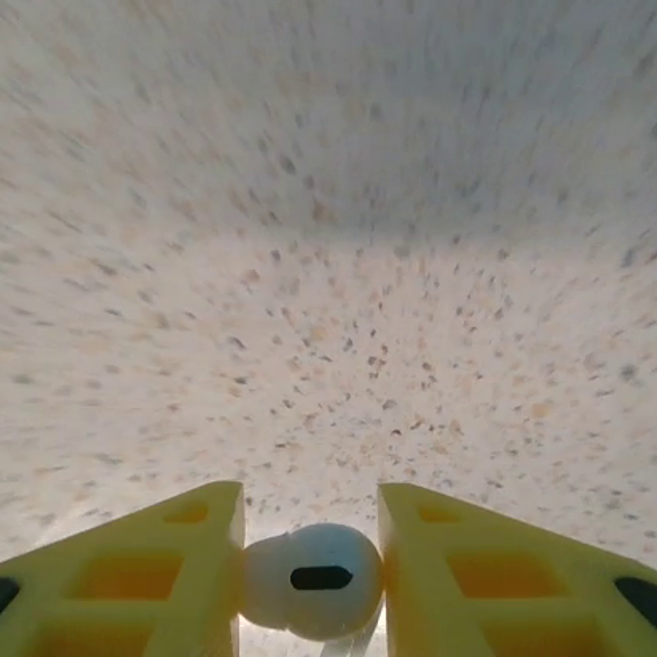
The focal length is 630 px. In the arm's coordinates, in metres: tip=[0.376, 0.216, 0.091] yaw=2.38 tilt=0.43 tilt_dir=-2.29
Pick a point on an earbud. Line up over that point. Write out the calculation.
Earbud: pixel (311, 579)
Where the gripper would land: (311, 514)
Offset right in the image ≈ 0.000 m
Offset up in the image ≈ -0.006 m
Image right, in the arm's axes = (cos(yaw), sin(yaw)) = (cos(2.38), sin(2.38)) = (-0.724, 0.690)
Image up, in the arm's axes = (-sin(yaw), cos(yaw)) = (-0.690, -0.724)
Move = offset right × image right + offset up × image up = 0.000 × (-0.724, 0.690) + (-0.006) × (-0.690, -0.724) = (0.004, 0.004) m
Goal = tip + move = (0.376, 0.216) + (0.004, 0.004) = (0.380, 0.220) m
Length of the move = √(0.004² + 0.004²) = 0.006 m
Lined up to begin with (within 0.02 m)? 0.006 < 0.02, so yes
